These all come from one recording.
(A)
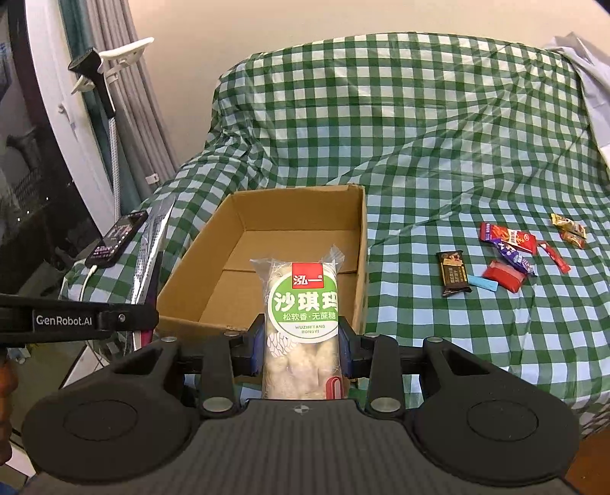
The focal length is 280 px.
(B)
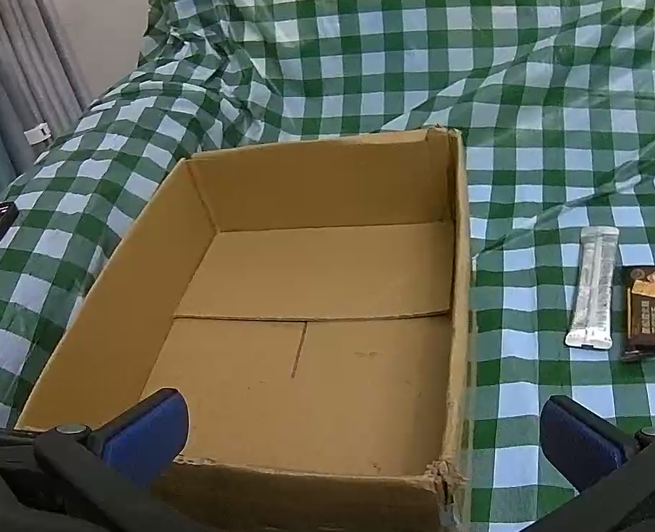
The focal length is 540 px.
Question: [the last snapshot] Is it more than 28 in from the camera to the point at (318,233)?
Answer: No

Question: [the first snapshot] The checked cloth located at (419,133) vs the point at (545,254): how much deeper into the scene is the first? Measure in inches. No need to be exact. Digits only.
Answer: 8

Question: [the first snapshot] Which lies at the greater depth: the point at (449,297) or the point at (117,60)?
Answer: point at (117,60)

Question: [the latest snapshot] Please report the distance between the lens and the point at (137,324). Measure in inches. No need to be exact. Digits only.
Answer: 18

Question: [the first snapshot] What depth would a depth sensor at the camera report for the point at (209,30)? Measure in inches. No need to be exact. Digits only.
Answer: 29

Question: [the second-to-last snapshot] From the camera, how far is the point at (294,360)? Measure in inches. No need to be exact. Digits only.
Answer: 5

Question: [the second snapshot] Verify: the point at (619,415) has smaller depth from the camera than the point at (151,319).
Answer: Yes

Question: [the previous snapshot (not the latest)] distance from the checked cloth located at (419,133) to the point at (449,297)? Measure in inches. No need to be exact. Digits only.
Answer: 18

